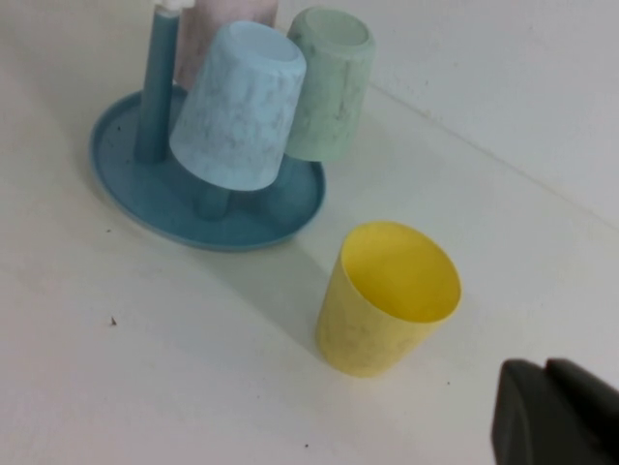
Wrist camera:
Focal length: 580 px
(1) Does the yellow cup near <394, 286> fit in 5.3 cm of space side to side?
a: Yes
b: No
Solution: b
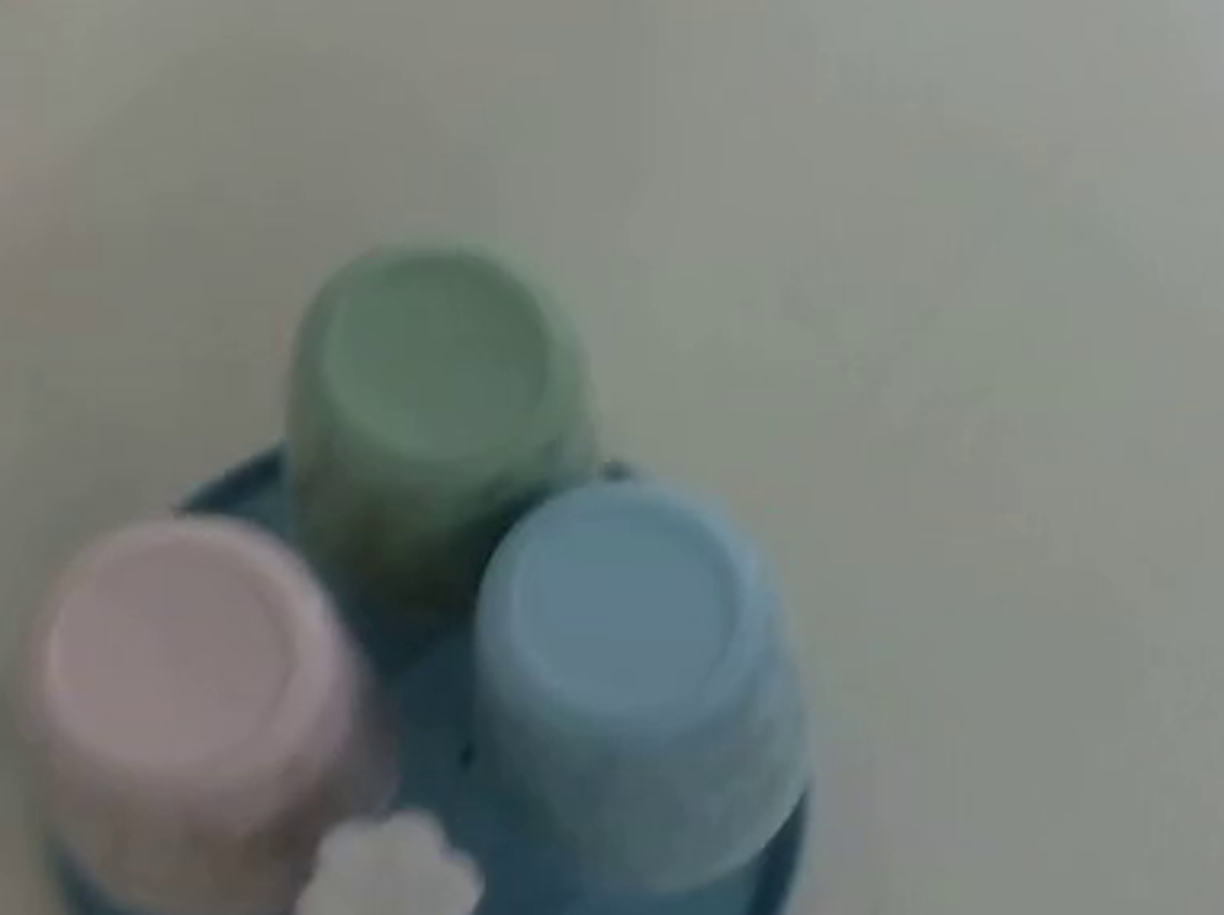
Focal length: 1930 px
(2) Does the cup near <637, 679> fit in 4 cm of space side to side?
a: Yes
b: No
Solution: b
